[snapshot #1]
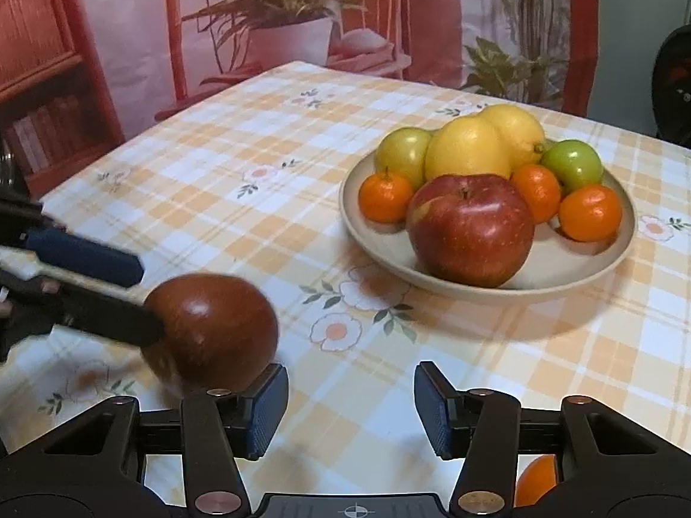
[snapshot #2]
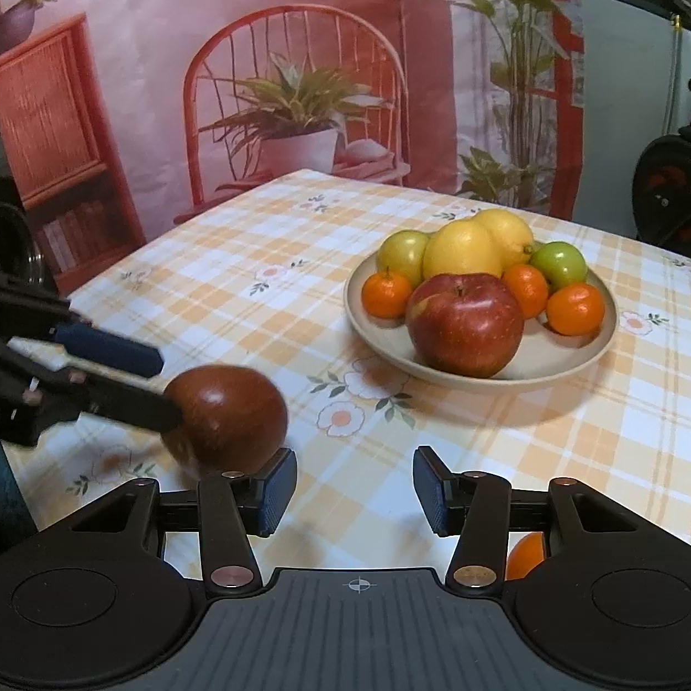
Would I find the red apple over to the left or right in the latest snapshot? right
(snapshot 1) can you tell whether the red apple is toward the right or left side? right
